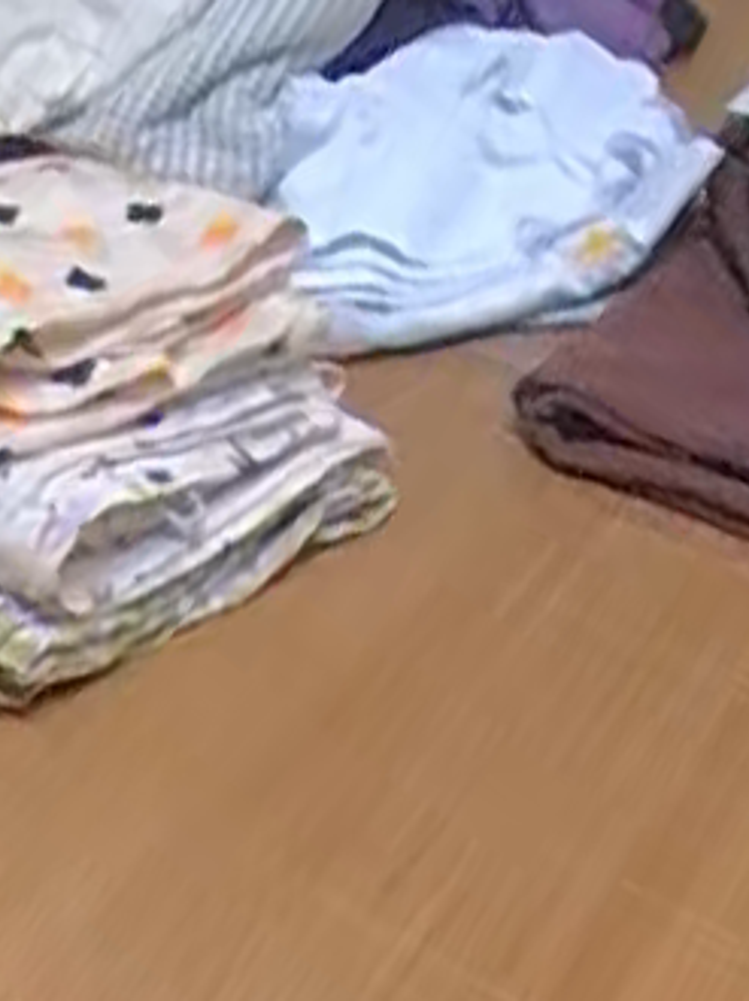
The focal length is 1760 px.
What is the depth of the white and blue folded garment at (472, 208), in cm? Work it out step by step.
Opposite edges: (283, 157), (721, 155)
True span ≈ 23.2 cm
Span in pixels = √((721 - 283)² + (157 - 155)²) = 438 px
Distance from the camera = focal length · true span / span in pixels = 1760 · 23.2 / 438 = 93.2 cm
